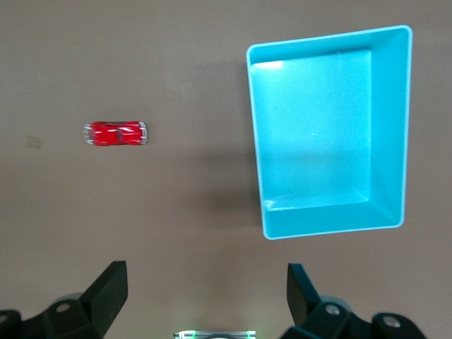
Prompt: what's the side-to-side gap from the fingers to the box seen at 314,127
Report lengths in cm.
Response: From here, 18.2 centimeters right.

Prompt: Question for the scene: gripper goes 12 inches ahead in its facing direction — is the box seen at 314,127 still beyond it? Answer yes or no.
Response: Yes

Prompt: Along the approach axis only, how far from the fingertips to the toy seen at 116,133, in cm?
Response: That'd be 34.7 centimeters.

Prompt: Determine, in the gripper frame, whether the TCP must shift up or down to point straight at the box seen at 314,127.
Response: Go up.

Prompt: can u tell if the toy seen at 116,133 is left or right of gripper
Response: Left, as far as I can tell.

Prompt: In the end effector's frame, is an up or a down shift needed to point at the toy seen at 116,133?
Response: The gripper should go up.

